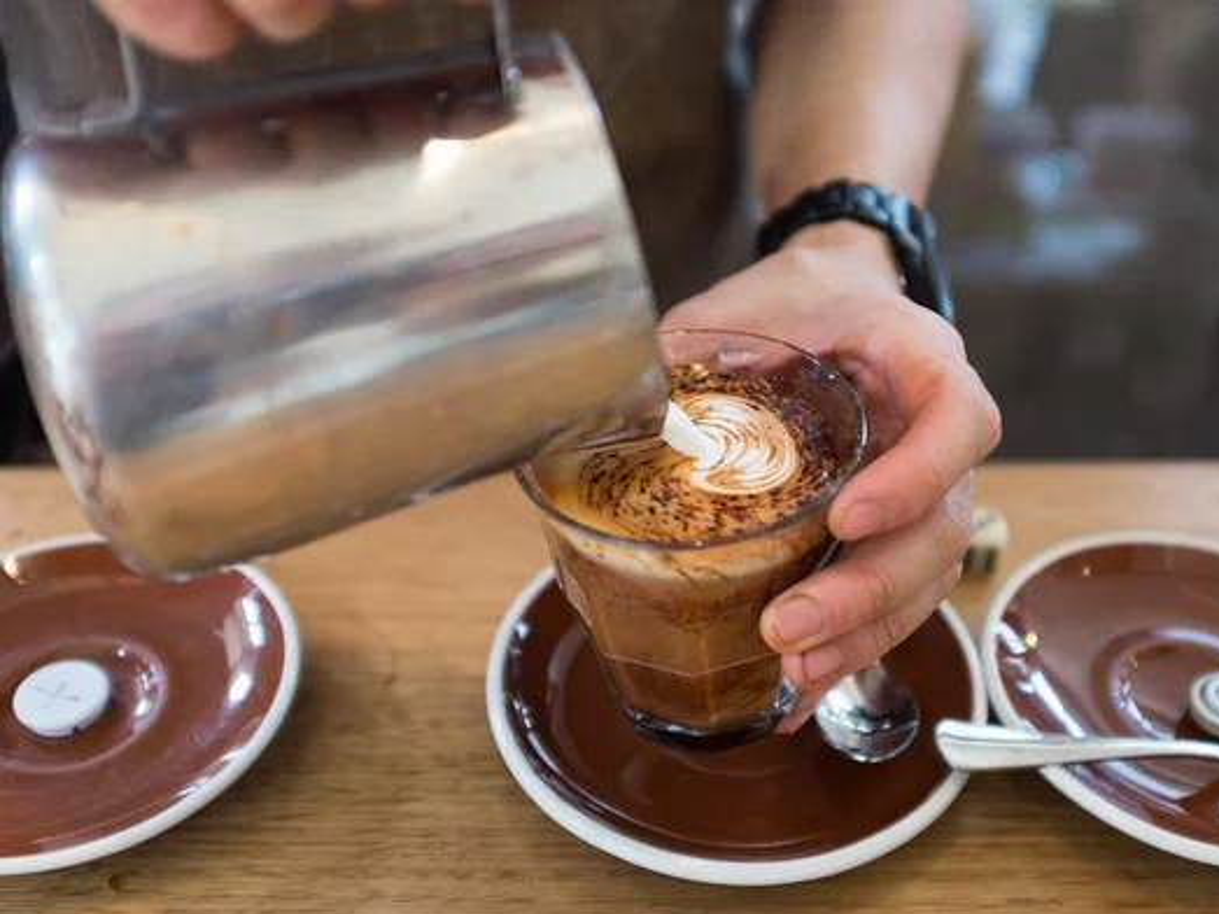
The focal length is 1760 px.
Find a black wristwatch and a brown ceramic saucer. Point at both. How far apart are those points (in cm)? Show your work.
Black wristwatch: pixel (879, 218), depth ≈ 59.1 cm
Brown ceramic saucer: pixel (726, 786), depth ≈ 49.3 cm
Gap across the image ≈ 18.1 cm
Depth gap = 59.1 - 49.3 = 9.8 cm
Straight-line distance = sqrt(gap across the image^2 + depth gap^2) = sqrt(18.1^2 + 9.8^2) = 20.6 cm
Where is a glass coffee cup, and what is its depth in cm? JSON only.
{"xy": [702, 584], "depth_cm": 46.0}
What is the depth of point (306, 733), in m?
0.52
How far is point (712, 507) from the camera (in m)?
0.48
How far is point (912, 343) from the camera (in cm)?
50.0
